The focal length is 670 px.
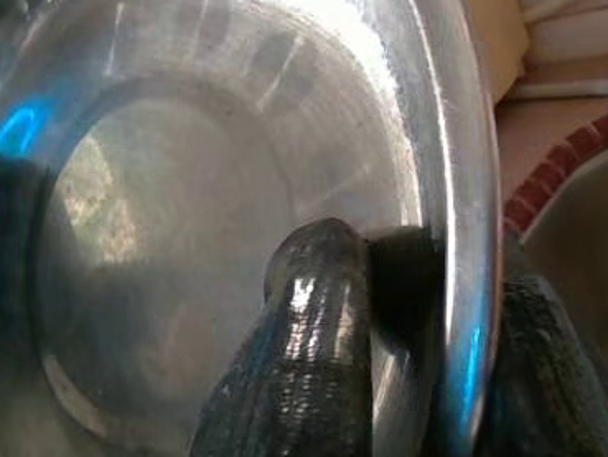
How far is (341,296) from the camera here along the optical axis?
0.234 ft

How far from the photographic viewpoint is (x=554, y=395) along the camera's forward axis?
61mm

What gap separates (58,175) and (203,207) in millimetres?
50

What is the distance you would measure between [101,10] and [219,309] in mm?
76

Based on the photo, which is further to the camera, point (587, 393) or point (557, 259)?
point (557, 259)

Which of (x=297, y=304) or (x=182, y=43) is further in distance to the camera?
(x=182, y=43)

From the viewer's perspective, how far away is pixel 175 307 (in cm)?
13.6

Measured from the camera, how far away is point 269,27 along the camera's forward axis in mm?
122

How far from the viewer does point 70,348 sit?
157mm

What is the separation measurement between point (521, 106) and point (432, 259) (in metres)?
0.411

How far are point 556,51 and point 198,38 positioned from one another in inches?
16.51

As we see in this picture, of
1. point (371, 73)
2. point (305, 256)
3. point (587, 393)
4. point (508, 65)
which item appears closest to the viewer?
point (587, 393)

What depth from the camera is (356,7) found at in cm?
10.3

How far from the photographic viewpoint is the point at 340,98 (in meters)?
0.111

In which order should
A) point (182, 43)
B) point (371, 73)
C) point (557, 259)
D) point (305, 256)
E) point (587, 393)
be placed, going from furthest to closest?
point (557, 259), point (182, 43), point (371, 73), point (305, 256), point (587, 393)

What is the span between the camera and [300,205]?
0.118m

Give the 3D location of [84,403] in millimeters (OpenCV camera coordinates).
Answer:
(-49, 39, 153)

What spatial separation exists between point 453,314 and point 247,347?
0.022 metres

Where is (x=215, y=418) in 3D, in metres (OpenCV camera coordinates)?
(-0.009, 0.018, 0.066)

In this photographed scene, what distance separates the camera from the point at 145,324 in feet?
0.464

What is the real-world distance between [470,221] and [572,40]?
0.465 m

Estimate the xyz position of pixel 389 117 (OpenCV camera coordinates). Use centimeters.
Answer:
(1.3, -1.7, 10.1)

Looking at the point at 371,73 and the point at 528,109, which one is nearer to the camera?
the point at 371,73
